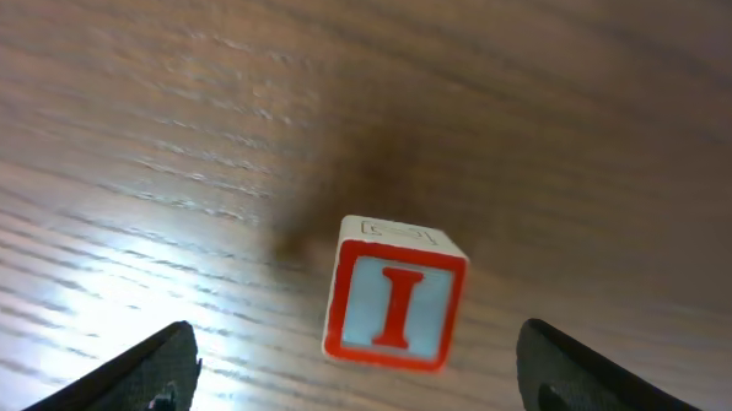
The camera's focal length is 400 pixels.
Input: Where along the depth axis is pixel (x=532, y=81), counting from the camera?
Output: 0.116 m, roughly.
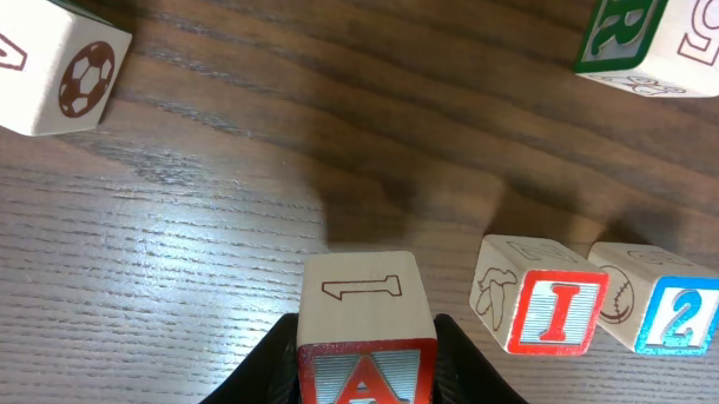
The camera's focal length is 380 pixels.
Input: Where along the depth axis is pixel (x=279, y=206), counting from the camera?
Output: 0.129 m, roughly.
